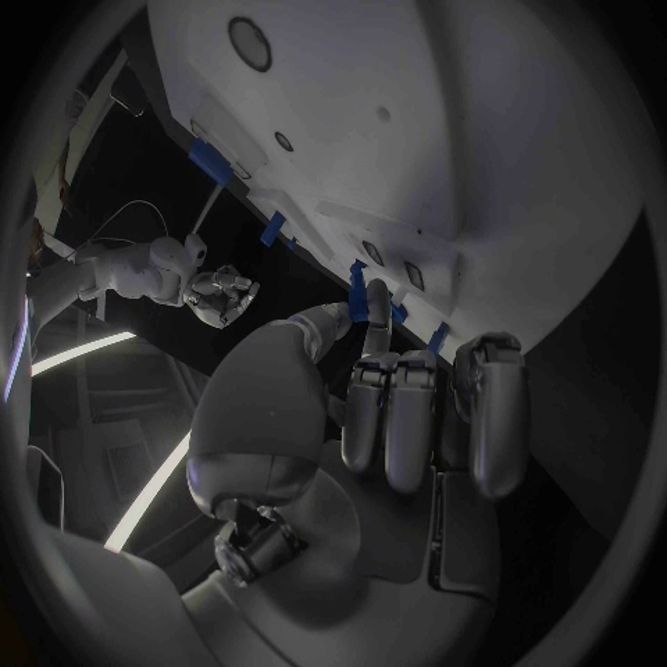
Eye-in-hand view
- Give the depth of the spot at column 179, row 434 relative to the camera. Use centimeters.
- about 142.7 centimeters
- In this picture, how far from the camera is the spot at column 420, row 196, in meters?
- about 0.055 meters
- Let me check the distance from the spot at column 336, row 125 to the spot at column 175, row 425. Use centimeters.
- about 226.1 centimeters
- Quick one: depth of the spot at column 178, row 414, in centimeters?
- about 147.6 centimeters
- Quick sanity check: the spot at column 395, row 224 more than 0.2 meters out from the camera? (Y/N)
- N
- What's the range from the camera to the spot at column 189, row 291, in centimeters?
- about 32.7 centimeters
